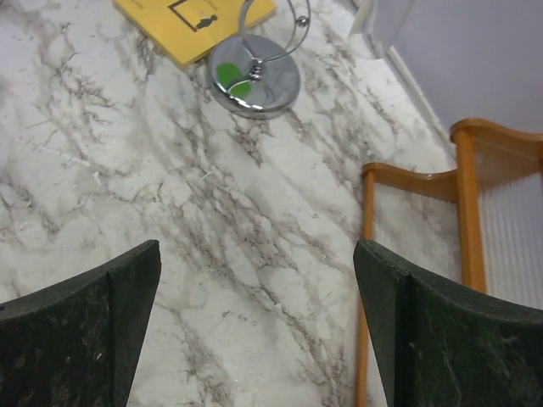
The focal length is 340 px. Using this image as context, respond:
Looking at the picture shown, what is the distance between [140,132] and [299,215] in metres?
0.242

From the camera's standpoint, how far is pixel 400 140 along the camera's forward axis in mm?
562

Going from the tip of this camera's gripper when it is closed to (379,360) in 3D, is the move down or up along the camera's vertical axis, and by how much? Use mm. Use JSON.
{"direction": "down", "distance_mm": 38}

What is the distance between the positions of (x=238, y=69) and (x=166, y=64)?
10.6 cm

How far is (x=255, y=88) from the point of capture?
49.6 cm

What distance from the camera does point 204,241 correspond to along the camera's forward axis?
0.418m

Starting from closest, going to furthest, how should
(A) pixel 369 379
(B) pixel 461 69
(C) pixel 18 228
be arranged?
(C) pixel 18 228, (A) pixel 369 379, (B) pixel 461 69

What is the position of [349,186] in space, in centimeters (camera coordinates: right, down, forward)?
(11.5, -2.7, 50.3)

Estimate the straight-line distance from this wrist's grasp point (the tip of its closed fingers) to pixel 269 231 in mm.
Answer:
297

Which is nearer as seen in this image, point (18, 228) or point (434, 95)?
point (18, 228)

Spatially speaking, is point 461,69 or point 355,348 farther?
point 461,69

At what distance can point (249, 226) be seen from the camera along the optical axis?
1.445 ft

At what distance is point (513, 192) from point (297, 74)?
35.8cm

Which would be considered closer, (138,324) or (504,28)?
(138,324)

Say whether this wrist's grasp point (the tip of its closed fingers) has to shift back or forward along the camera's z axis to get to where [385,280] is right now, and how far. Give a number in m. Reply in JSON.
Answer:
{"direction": "back", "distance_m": 0.039}

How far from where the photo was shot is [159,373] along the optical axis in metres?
0.358

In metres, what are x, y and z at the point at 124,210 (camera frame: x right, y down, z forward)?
(-0.181, 0.007, 0.405)

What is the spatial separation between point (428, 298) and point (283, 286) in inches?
13.87

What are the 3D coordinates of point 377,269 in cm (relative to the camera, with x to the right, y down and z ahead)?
(3.7, 2.3, 11.9)

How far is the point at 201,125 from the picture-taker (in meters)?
0.471

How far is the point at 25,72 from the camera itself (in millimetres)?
429

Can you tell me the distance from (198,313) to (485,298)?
353 millimetres

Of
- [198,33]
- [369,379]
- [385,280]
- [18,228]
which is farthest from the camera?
[198,33]

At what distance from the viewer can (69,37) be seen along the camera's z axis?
0.462m

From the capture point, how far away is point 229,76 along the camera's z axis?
0.491m

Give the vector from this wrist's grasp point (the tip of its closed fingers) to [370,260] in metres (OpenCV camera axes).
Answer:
(0.044, 0.003, -0.022)

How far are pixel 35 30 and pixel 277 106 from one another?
34.8 cm
